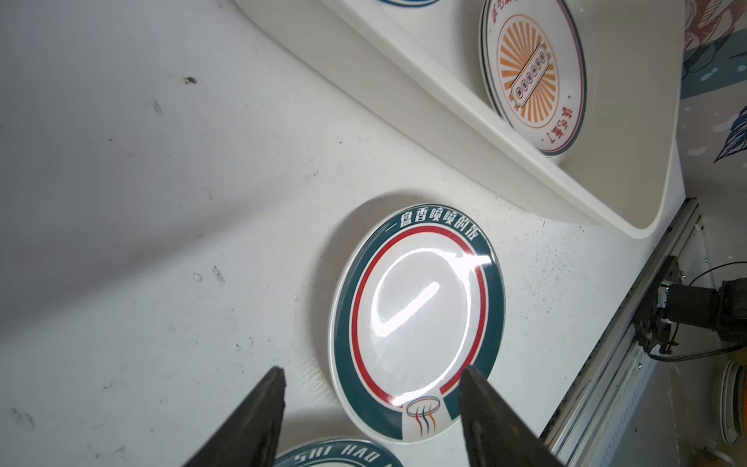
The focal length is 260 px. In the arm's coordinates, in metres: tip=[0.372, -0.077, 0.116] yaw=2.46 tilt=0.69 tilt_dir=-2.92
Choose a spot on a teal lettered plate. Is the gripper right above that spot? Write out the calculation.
Teal lettered plate: pixel (416, 323)
Where the gripper would land: (303, 314)
Offset right in the picture ~ 0.098 m
Offset up in the picture ~ -0.019 m
Picture right, in the arm's axes = (cos(yaw), sin(yaw)) = (cos(2.46), sin(2.46)) = (-0.777, 0.630)
Picture up, in the arm's axes = (-sin(yaw), cos(yaw)) = (-0.630, -0.777)
Move = offset right * picture right + offset up * picture up = 0.098 * (-0.777, 0.630) + (-0.019) * (-0.630, -0.777) = (-0.064, 0.077) m
Target = tip + move = (0.372, -0.077) + (-0.064, 0.077) = (0.308, 0.000) m
Distance to move = sqrt((-0.064)**2 + 0.077**2) = 0.100 m
Lined up (within 0.02 m)? 0.100 >= 0.02, so no
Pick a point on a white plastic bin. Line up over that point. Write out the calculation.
White plastic bin: pixel (398, 55)
Where the gripper would land: (303, 314)
Offset right in the picture ~ 0.019 m
Offset up in the picture ~ 0.124 m
Picture right, in the arm's axes = (cos(yaw), sin(yaw)) = (cos(2.46), sin(2.46)) = (-0.777, 0.630)
Picture up, in the arm's axes = (-sin(yaw), cos(yaw)) = (-0.630, -0.777)
Move = offset right * picture right + offset up * picture up = 0.019 * (-0.777, 0.630) + 0.124 * (-0.630, -0.777) = (-0.093, -0.084) m
Target = tip + move = (0.372, -0.077) + (-0.093, -0.084) = (0.279, -0.161) m
Distance to move = sqrt((-0.093)**2 + (-0.084)**2) = 0.125 m
Already lined up (within 0.02 m)? 0.125 >= 0.02, so no
